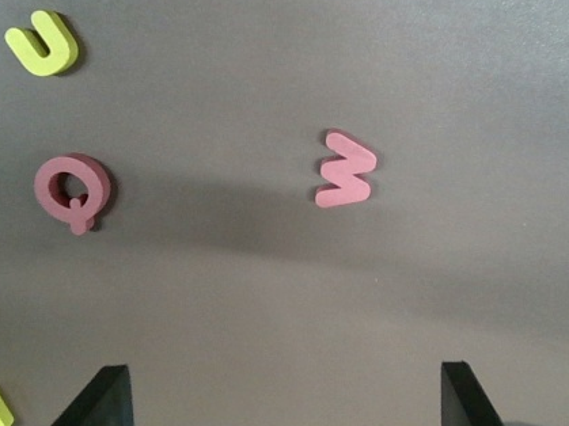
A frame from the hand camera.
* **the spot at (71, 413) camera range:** 12.8cm
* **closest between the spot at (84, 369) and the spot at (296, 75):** The spot at (296, 75)
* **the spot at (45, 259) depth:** 27.4cm
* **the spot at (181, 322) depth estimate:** 28.0cm
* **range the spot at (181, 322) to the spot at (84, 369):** 6.4cm
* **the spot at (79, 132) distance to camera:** 24.7cm
